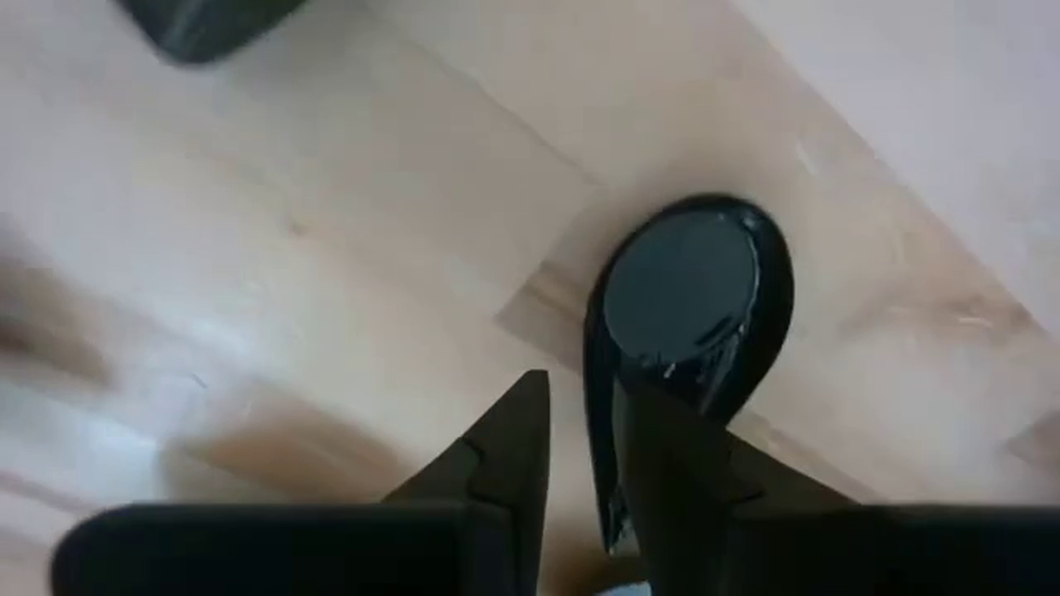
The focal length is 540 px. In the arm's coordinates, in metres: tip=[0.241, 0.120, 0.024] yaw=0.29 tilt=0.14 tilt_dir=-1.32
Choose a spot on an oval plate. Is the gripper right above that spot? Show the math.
Oval plate: pixel (696, 298)
Where the gripper would land: (577, 322)
Error right in the image ≈ 0.028 m
Error up in the image ≈ 0.008 m
Image right, in the arm's axes = (cos(yaw), sin(yaw)) = (cos(0.29), sin(0.29)) = (0.958, 0.286)
Image up, in the arm's axes = (-sin(yaw), cos(yaw)) = (-0.286, 0.958)
Move = error right · image right + error up · image up = 0.028 · (0.958, 0.286) + 0.008 · (-0.286, 0.958) = (0.025, 0.016) m
Goal = tip + move = (0.241, 0.120) + (0.025, 0.016) = (0.266, 0.136) m
Length of the move = √(0.025² + 0.016²) = 0.030 m
Lined up (within 0.02 m)? 0.030 ≥ 0.02, so no
